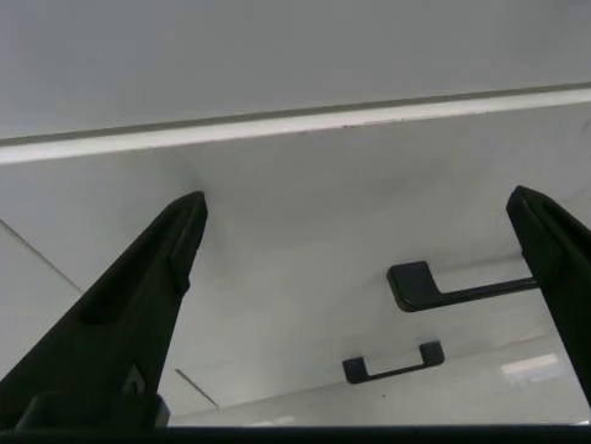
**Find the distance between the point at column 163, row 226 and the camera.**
112mm.

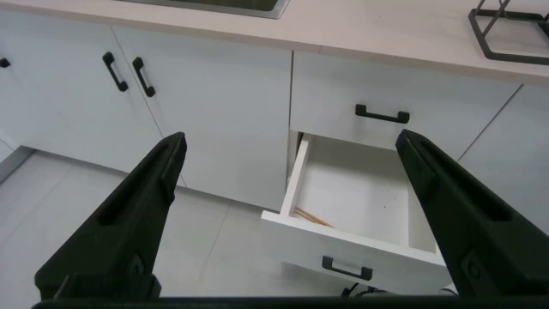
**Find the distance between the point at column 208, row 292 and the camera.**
924mm.

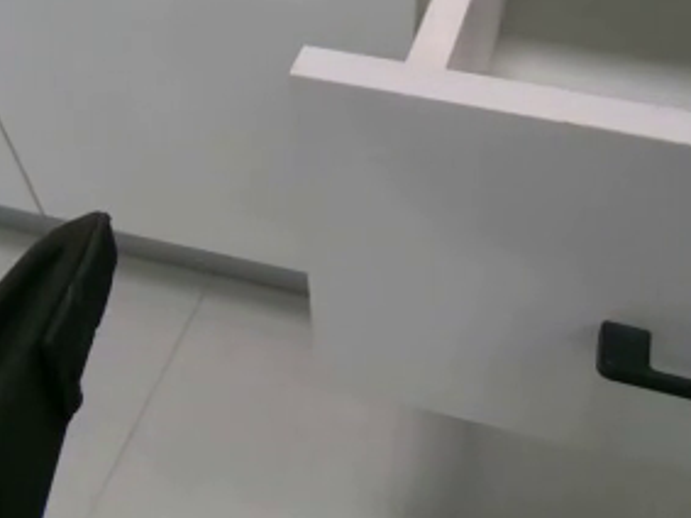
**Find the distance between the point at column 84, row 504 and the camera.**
713mm.

